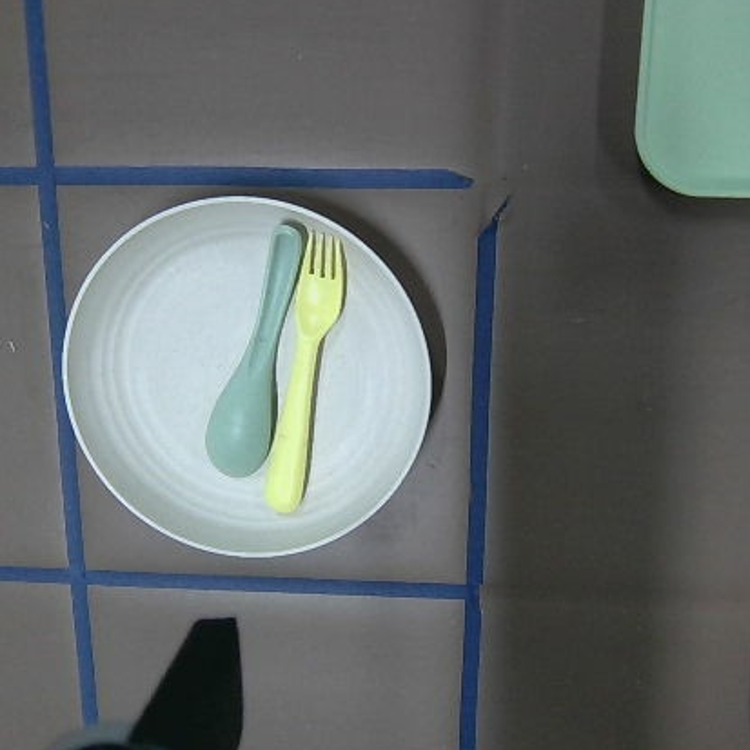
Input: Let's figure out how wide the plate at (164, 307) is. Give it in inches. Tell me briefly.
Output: The estimated width of the plate at (164, 307) is 8.0 inches.
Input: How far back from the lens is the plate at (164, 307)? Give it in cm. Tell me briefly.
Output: From the lens, the plate at (164, 307) is about 48.1 centimeters away.
